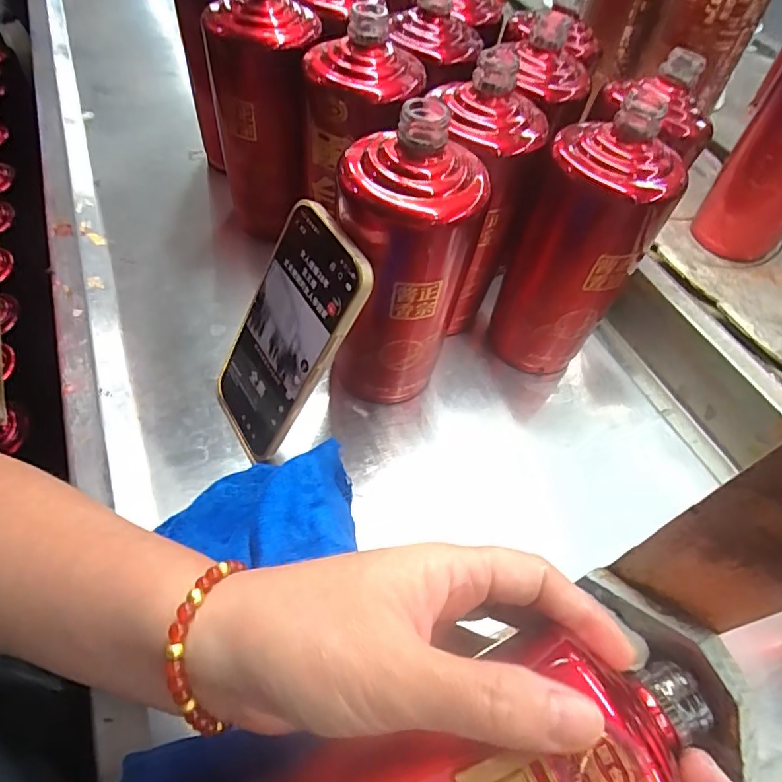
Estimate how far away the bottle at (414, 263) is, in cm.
33.0
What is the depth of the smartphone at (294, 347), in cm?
32.1
